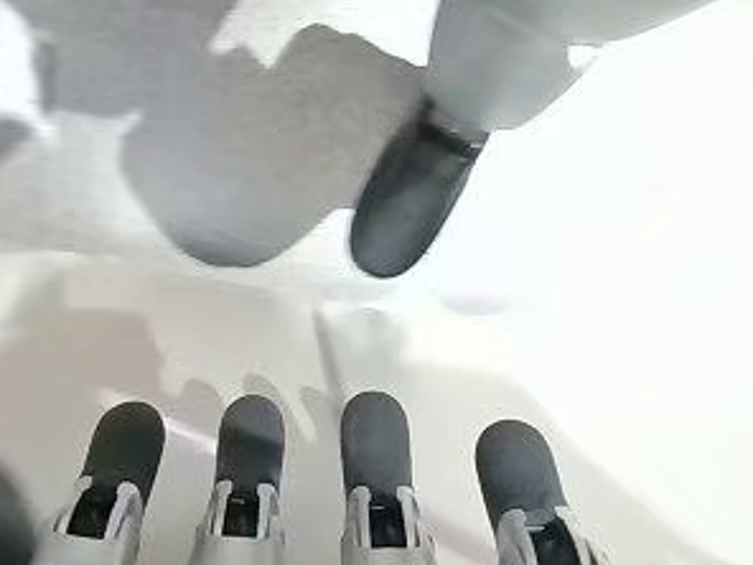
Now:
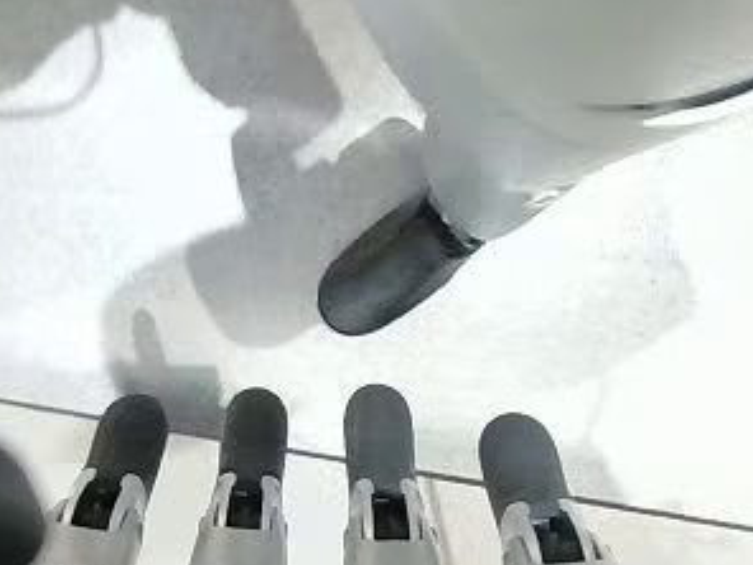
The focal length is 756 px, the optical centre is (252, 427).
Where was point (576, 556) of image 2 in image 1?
on the gripper
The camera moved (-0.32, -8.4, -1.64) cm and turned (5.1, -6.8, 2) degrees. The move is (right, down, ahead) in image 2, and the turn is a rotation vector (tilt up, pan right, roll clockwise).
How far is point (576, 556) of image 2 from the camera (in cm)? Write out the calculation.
Same point in image 1: it moves with the camera, so can't triangulate
Depth ≈ 9.8 cm
